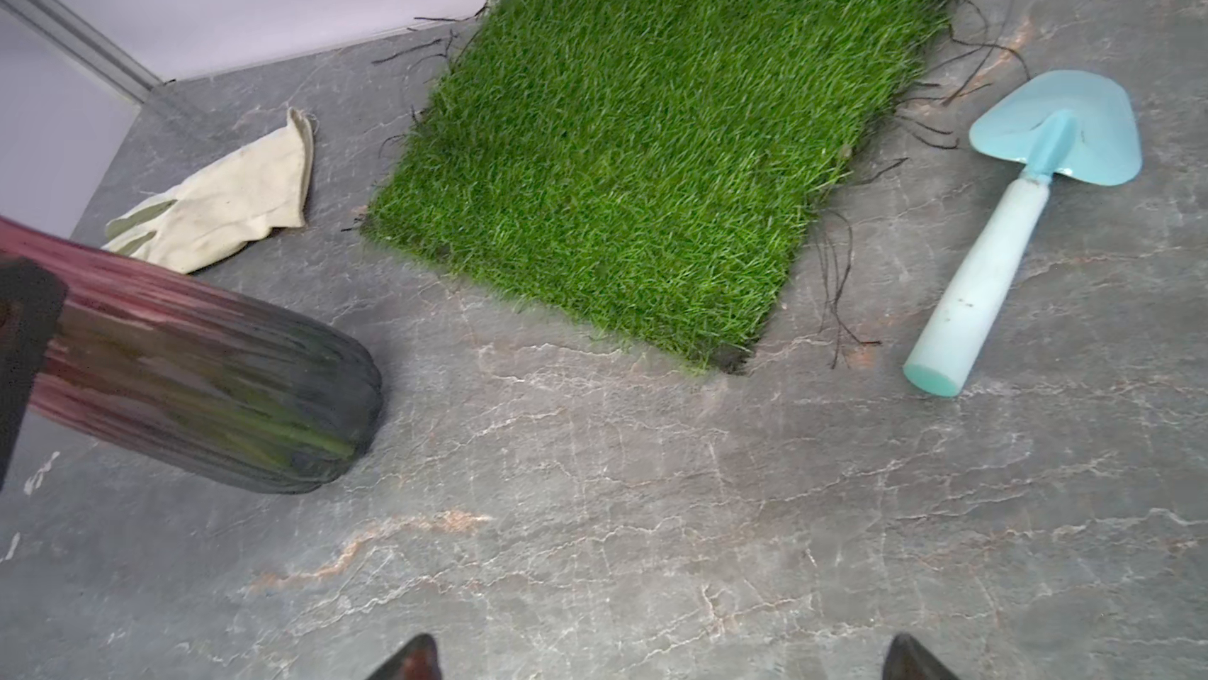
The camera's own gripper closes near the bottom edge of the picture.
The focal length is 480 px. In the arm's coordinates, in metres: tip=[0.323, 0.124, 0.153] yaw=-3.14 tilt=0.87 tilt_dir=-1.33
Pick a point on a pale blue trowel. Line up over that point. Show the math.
Pale blue trowel: pixel (1018, 225)
Where the gripper would land: (738, 631)
Error right in the picture ≈ 0.141 m
Error up in the picture ≈ 0.165 m
Picture right, in the arm's axes = (cos(yaw), sin(yaw)) = (cos(-3.14), sin(-3.14)) = (-1.000, -0.002)
Picture up, in the arm's axes = (-sin(yaw), cos(yaw)) = (0.002, -1.000)
Move = error right × picture right + error up × picture up = 0.141 × (-1.000, -0.002) + 0.165 × (0.002, -1.000) = (-0.141, -0.165) m
New position = tip + move = (0.323, 0.124) + (-0.141, -0.165) = (0.182, -0.041) m
Distance to move = √((-0.141)² + (-0.165)²) = 0.217 m
Lined up before the move (within 0.02 m)? 0.217 ≥ 0.02, so no
